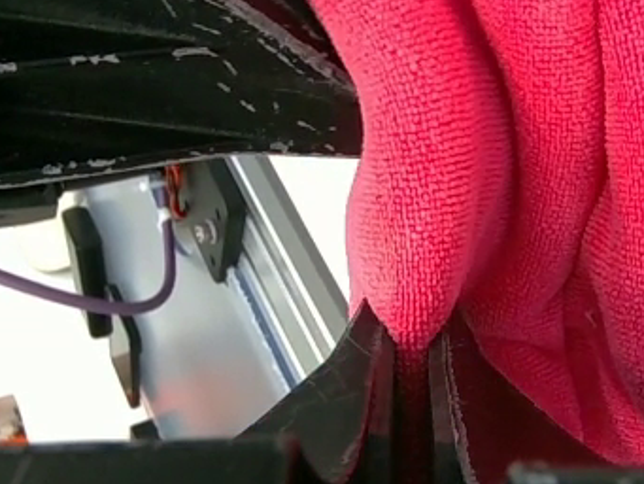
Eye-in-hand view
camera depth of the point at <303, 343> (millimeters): 339
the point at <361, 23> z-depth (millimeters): 107
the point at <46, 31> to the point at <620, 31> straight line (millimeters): 84
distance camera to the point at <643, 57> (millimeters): 103
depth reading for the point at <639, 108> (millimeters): 106
